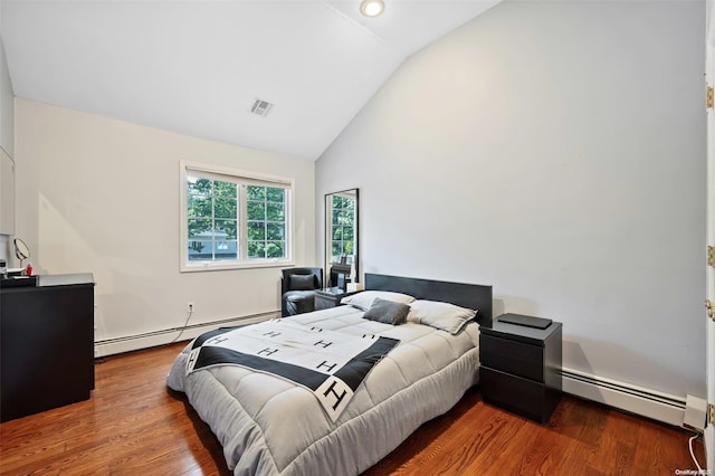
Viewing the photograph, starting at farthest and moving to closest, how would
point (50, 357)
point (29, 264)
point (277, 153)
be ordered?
point (277, 153), point (29, 264), point (50, 357)

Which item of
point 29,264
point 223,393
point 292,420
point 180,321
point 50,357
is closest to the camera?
point 292,420

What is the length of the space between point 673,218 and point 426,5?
2529 mm

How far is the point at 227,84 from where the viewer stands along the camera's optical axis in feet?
10.8

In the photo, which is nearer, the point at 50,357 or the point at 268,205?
the point at 50,357

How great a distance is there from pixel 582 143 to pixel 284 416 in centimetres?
268

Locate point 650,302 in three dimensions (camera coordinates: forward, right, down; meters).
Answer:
(2.11, 1.96, 0.43)

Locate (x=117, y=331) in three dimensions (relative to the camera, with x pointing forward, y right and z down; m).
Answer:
(3.30, -2.51, 0.98)

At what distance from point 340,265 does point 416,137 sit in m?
1.90

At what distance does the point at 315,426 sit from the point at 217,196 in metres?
3.41

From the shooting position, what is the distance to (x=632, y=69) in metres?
2.16

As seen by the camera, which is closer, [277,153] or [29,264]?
[29,264]

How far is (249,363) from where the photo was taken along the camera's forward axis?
183cm

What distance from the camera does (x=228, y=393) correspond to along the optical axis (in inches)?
66.7

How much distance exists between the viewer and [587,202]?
2.35 metres

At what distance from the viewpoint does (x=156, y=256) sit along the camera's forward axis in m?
3.55

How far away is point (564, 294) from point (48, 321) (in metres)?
3.82

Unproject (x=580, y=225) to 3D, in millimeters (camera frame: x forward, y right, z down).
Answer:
(2379, 1677, -97)

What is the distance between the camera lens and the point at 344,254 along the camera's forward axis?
434 cm

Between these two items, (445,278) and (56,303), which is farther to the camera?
(445,278)

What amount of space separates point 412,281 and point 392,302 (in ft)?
1.88

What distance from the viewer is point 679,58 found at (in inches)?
78.7

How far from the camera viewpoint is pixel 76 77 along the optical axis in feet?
9.22
